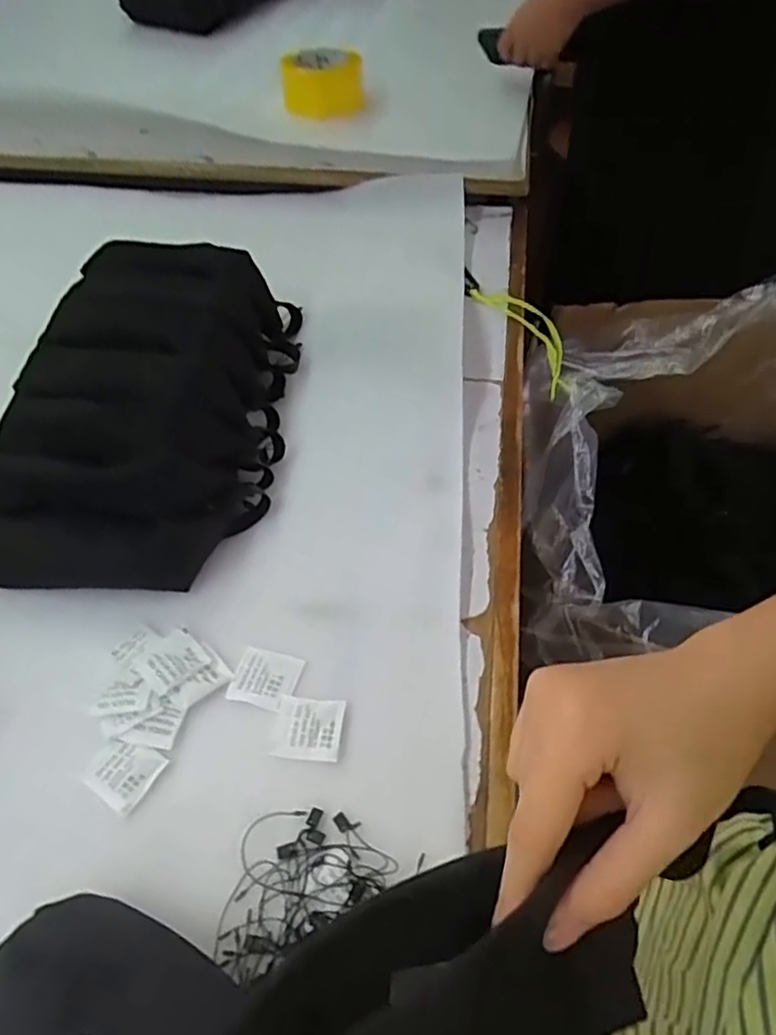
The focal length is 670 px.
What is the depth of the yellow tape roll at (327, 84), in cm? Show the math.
Edges: (282, 83), (363, 83)
Real size ≈ 10.8 cm
Size in pixels = 363 - 282 = 81 px
Depth = focal length * real size / size in pixels = 670 * 10.8 / 81 = 89.3 cm
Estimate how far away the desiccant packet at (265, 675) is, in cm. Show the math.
Edges: (235, 671), (296, 687)
Real size ≈ 4.2 cm
Size in pixels = sqrt((296 - 235)^2 + (687 - 671)^2) = 63 px
Depth = focal length * real size / size in pixels = 670 * 4.2 / 63 = 44.7 cm
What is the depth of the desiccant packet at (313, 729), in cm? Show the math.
Edges: (274, 727), (342, 735)
Real size ≈ 4.4 cm
Size in pixels = sqrt((342 - 274)^2 + (735 - 727)^2) = 68 px
Depth = focal length * real size / size in pixels = 670 * 4.4 / 68 = 43.4 cm
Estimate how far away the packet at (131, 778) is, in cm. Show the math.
Edges: (158, 751), (112, 810)
Real size ≈ 4.6 cm
Size in pixels = sqrt((158 - 112)^2 + (810 - 751)^2) = 75 px
Depth = focal length * real size / size in pixels = 670 * 4.6 / 75 = 41.1 cm
